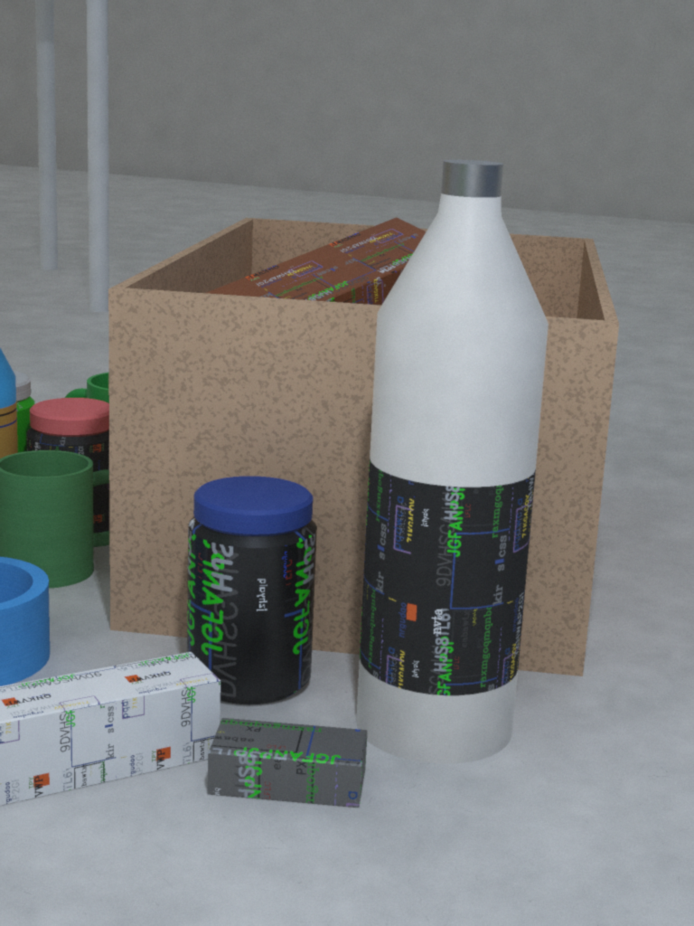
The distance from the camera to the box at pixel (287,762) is 67.7cm.
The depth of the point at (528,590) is 82.9cm.
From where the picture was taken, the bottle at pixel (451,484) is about 68.3cm away.
